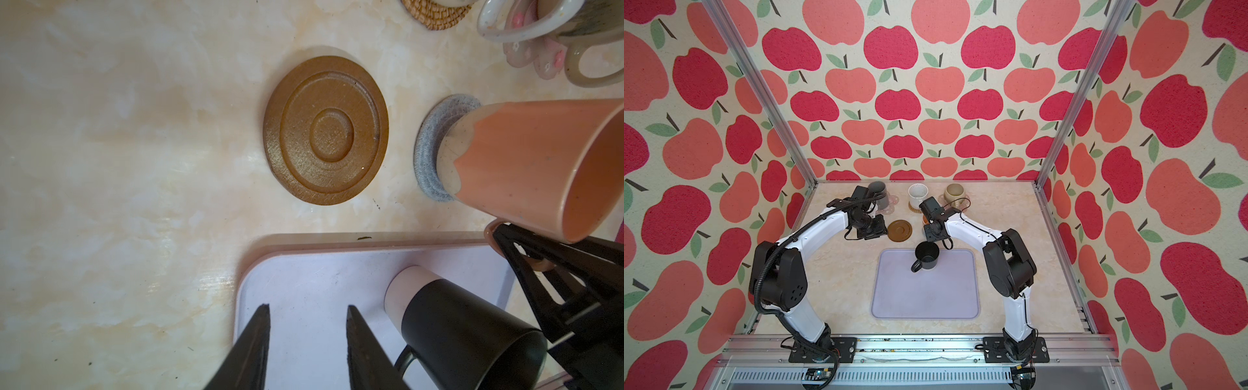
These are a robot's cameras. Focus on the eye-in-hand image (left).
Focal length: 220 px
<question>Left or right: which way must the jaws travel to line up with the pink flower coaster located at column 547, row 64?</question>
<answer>Right</answer>
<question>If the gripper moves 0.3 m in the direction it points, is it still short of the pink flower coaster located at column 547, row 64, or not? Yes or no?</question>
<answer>No</answer>
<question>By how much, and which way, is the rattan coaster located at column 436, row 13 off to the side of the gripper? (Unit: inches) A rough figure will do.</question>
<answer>Right by 5 in</answer>
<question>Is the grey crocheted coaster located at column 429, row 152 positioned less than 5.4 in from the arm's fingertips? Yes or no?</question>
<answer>No</answer>
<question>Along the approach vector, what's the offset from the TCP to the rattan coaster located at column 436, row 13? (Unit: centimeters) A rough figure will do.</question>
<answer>17 cm</answer>
